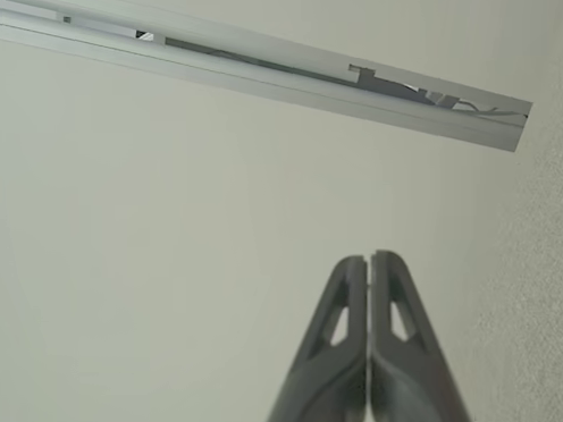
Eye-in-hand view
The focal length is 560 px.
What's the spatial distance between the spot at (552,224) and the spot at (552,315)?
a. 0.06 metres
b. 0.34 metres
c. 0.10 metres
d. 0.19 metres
a.

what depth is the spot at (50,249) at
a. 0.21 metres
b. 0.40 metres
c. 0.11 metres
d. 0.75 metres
d.

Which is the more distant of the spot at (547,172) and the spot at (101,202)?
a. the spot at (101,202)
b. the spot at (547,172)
a.

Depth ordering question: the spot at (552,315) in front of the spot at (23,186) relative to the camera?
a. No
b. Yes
b.

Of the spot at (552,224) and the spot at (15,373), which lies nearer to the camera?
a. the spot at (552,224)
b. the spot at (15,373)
a.

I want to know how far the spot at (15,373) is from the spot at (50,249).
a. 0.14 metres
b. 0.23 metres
b.

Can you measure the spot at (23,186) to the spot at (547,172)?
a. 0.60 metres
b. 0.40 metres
a.

